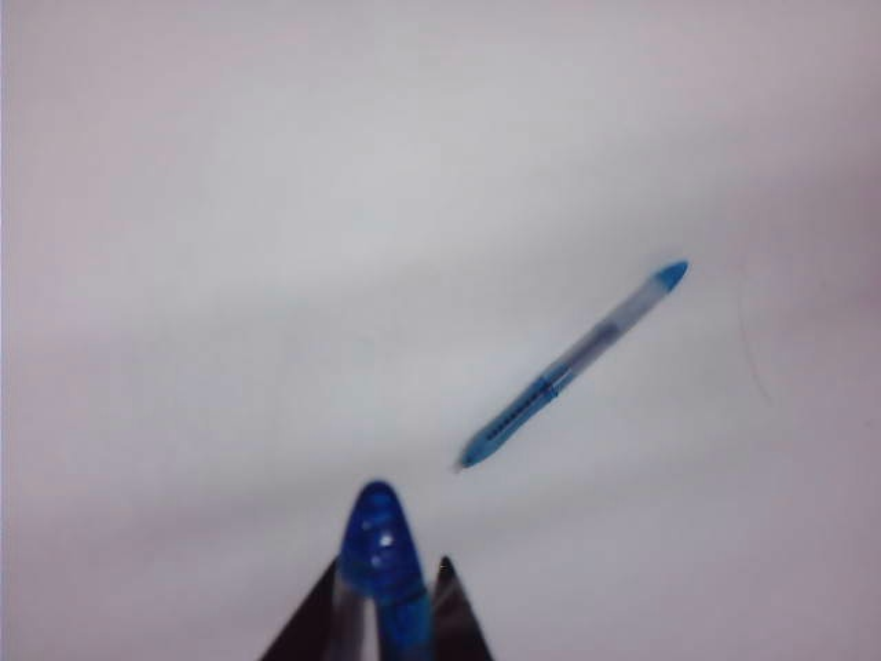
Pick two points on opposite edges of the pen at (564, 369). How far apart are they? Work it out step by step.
Actual size ≈ 13.7 cm
Opposite edges: (458, 468), (682, 262)
Size in the image = √((682 - 458)² + (468 - 262)²) = 304 px
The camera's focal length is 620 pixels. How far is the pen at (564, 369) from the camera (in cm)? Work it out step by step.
Distance from the camera = focal length × actual size / size in the image = 620 × 13.7 / 304 = 27.9 cm
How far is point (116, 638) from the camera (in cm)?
23.3
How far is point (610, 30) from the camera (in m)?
0.29
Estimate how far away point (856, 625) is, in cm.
28.6
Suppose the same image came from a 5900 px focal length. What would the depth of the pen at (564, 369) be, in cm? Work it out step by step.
Distance from the camera = focal length × actual size / size in the image = 5900 × 13.7 / 304 = 265.9 cm
